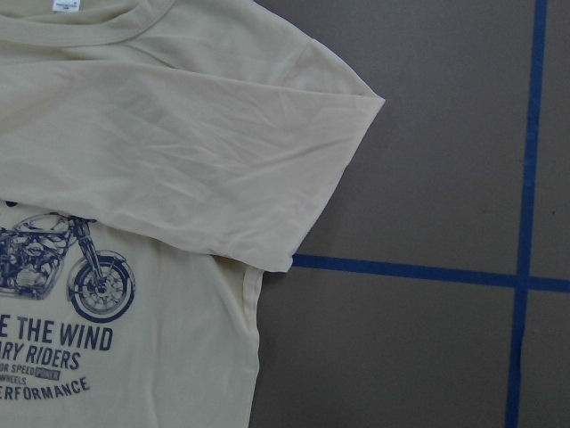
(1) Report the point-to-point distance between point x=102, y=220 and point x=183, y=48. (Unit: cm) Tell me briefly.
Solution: Close to 15.1 centimeters.
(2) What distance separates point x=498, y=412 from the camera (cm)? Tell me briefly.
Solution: I'd say 31.2 centimeters.
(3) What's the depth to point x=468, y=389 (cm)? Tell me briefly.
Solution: Its depth is about 31.3 centimeters.
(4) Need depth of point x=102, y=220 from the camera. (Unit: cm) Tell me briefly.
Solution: The depth is 31.1 centimeters.
